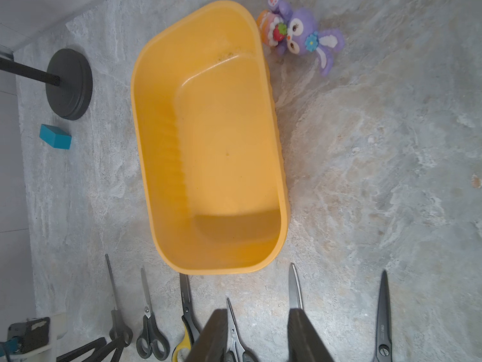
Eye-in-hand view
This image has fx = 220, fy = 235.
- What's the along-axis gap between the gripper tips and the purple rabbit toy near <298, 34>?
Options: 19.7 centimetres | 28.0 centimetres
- 19.7 centimetres
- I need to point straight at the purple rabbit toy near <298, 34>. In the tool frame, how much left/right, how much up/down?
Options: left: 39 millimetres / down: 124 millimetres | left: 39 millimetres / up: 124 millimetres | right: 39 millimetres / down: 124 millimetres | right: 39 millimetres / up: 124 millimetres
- right: 39 millimetres / up: 124 millimetres
